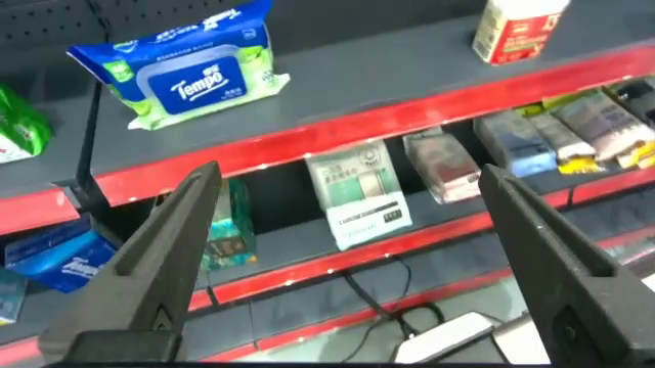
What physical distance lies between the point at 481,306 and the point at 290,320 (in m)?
0.66

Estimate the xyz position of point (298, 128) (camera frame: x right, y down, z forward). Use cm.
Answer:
(-3.2, -7.1, 39.7)

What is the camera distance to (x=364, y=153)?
2.465ft

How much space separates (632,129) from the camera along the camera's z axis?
2.620 ft

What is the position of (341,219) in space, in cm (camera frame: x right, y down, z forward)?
(3.4, 6.6, 71.9)

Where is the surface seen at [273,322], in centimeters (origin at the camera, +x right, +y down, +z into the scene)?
(-16.0, 41.7, 103.9)

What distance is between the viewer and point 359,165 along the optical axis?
0.74 metres

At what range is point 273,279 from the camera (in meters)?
0.73

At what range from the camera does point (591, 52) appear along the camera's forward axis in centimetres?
42.9

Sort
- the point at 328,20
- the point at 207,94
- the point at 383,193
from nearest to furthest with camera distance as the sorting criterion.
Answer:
the point at 207,94 < the point at 328,20 < the point at 383,193

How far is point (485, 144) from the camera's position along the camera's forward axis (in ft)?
2.89

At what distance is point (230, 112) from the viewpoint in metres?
0.42

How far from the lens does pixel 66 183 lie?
0.38 metres

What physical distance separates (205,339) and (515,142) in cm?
104.0

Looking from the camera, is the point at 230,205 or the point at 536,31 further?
the point at 230,205

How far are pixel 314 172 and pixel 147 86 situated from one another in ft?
1.39

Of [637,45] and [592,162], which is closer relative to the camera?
[637,45]

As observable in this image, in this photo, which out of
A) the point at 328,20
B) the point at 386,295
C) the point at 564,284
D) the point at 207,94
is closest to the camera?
the point at 564,284

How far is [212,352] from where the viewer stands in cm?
100.3

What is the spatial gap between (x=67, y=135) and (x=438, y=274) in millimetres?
1061

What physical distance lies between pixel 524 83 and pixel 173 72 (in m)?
0.42

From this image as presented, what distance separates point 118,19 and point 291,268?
0.55 m

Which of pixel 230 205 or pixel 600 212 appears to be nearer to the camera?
pixel 230 205
